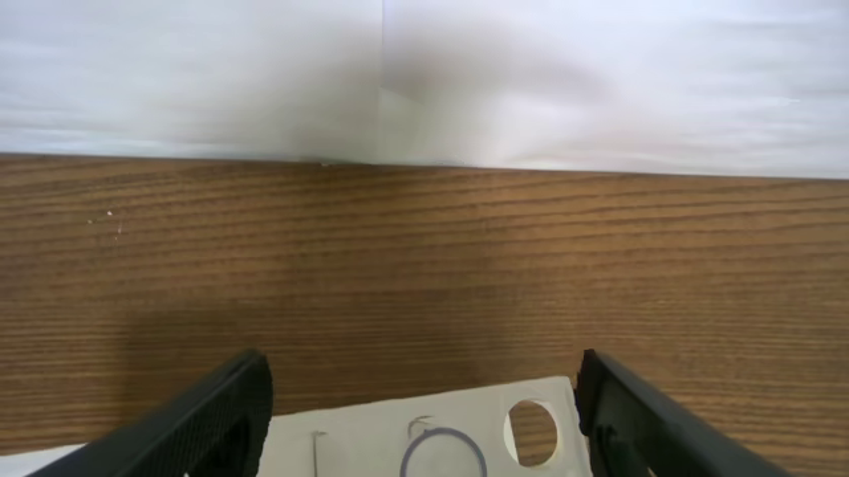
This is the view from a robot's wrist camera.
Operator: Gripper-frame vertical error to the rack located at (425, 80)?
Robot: It's 4 centimeters up in the gripper's frame.
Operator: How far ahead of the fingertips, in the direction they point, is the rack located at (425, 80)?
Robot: Roughly 15 centimeters ahead of the tips.
